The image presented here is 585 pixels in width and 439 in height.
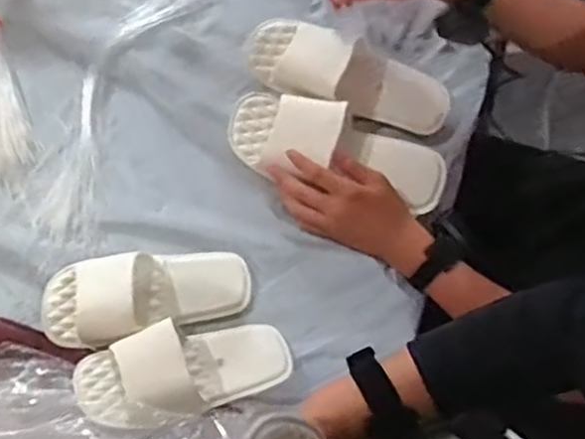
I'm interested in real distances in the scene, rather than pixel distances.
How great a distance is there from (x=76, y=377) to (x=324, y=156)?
1.207 feet

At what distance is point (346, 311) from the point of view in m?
0.81

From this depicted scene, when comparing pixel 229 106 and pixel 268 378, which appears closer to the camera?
pixel 268 378

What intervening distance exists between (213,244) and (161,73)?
0.23 meters

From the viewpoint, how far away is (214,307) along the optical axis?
0.78 meters

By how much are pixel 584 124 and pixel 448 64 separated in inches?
33.78

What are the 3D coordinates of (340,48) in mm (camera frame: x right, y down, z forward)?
(56, -207, 860)

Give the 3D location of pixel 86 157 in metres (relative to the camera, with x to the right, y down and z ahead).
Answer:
(-0.250, -0.075, 0.834)

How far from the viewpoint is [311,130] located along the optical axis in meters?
0.83

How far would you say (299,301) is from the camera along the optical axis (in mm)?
798

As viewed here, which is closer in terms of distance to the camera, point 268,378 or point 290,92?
point 268,378

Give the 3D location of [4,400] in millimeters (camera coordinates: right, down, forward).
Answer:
(-281, 177, 657)

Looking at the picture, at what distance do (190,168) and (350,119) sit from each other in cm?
20.2

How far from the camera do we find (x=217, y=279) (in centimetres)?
79.3

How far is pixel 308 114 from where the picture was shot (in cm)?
84.3

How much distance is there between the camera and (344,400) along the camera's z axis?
1.568 feet

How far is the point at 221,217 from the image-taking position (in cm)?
83.2

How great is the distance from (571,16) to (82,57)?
1.973 ft

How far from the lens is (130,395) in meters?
0.69

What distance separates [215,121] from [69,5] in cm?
24.6
